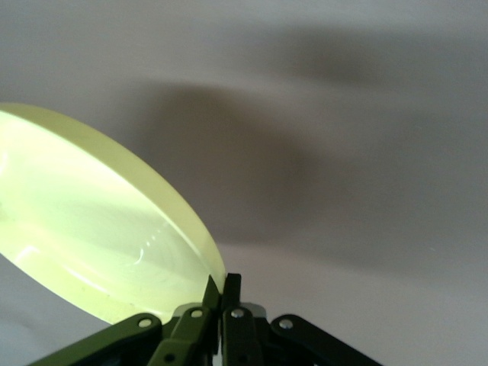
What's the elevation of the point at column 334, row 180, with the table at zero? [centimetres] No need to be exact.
about 0 cm
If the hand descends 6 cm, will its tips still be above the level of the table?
yes
